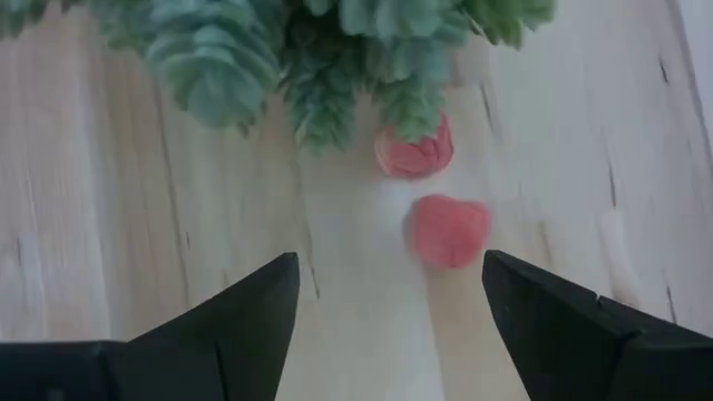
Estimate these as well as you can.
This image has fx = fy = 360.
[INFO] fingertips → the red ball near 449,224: 0.046 m
